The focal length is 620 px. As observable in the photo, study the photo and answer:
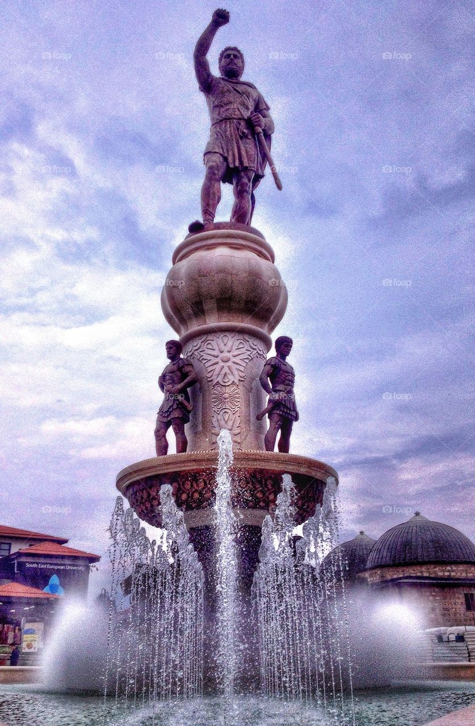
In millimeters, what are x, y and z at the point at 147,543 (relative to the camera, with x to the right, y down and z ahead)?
(-1060, 2123, 7234)

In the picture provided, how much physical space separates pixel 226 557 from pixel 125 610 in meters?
1.19

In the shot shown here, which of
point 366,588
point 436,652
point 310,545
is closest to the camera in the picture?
point 310,545

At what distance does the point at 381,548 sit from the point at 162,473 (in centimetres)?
4032

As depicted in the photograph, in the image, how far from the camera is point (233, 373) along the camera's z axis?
8.13m

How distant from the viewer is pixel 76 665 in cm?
613

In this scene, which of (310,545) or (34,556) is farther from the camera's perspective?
(34,556)

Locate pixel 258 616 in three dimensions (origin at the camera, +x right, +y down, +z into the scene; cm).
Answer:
(21, 258, 627)

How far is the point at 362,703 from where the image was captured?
5293 mm

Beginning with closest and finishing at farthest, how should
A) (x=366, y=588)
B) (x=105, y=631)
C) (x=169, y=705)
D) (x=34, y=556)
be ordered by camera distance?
(x=169, y=705) → (x=105, y=631) → (x=366, y=588) → (x=34, y=556)

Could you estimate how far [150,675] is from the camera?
5691 mm

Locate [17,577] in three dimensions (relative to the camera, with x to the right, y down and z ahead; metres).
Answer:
(-15.99, 15.60, 44.72)

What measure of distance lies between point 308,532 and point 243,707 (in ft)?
9.20

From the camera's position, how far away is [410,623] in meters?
6.75

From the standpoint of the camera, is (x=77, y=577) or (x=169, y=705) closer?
(x=169, y=705)

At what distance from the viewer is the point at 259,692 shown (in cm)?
552

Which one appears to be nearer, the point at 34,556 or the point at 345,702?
the point at 345,702

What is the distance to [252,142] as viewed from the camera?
33.1 ft

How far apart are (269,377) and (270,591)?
2.64 m

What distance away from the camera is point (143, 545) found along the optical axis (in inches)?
283

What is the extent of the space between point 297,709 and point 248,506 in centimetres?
227

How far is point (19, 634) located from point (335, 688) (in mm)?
24135

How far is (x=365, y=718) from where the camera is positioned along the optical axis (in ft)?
15.1
